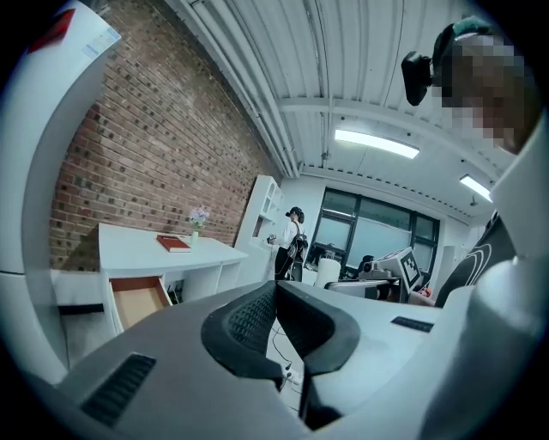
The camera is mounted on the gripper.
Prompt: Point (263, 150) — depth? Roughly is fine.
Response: about 2.4 m

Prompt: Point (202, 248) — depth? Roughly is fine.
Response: about 1.1 m

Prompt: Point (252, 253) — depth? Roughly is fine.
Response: about 2.1 m

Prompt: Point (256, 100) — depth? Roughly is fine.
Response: about 1.4 m

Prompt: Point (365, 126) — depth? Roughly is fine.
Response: about 1.6 m

